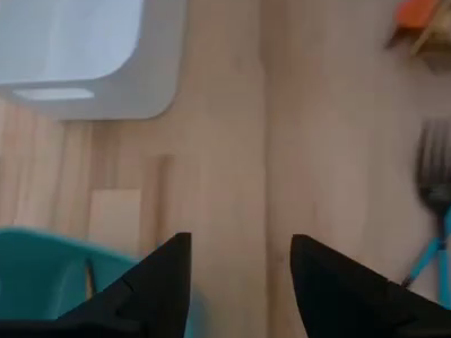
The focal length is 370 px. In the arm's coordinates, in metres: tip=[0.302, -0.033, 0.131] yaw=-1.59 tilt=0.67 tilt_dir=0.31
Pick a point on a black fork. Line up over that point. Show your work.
Black fork: pixel (439, 146)
Going straight down, the gripper lands at: (283, 277)
Gap right in the image ≈ 0.102 m
Gap up in the image ≈ 0.079 m
Image right, in the arm's axes = (cos(yaw), sin(yaw)) = (cos(-1.59), sin(-1.59)) = (-0.019, -1.000)
Image up, in the arm's axes = (-sin(yaw), cos(yaw)) = (1.000, -0.019)
Move = gap right × image right + gap up × image up = 0.102 × (-0.019, -1.000) + 0.079 × (1.000, -0.019) = (0.077, -0.104) m
Target = tip + move = (0.302, -0.033) + (0.077, -0.104) = (0.379, -0.137) m
Distance to move = √(0.077² + (-0.104)²) = 0.129 m
Lined up to begin with (within 0.02 m)? 0.129 ≥ 0.02, so no
